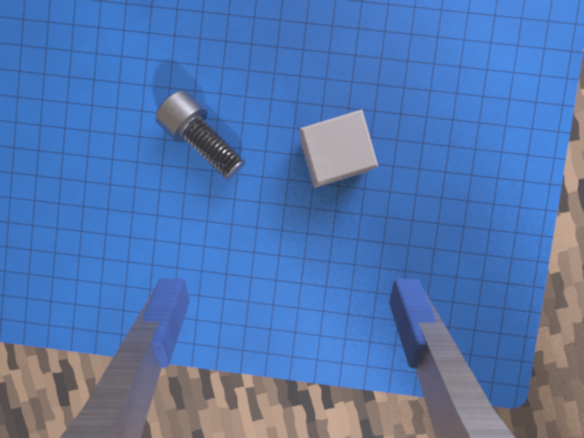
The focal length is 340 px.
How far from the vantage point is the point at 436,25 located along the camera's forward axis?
248mm

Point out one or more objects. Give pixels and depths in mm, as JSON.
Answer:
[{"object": "bolt", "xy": [191, 127], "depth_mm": 233}, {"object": "block", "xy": [337, 148], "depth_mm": 207}]

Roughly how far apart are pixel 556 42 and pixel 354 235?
0.198 m

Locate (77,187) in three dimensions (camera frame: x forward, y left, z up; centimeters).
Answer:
(26.2, 16.3, 2.4)

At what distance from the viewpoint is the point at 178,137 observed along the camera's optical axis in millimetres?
240

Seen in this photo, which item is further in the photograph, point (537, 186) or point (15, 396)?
point (15, 396)

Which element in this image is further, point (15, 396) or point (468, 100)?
point (15, 396)

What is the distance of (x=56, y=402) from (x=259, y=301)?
18.1cm

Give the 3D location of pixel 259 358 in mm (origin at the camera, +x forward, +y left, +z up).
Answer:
(264, 25, -107)

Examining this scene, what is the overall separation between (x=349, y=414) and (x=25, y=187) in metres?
0.302

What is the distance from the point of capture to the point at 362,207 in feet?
0.841

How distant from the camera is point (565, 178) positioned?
25.1cm

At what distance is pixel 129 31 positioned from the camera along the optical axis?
254 mm

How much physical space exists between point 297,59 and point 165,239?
0.166 meters

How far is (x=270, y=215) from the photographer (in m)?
0.259

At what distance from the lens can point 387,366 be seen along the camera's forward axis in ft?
0.859

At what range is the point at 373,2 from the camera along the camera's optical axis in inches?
9.78
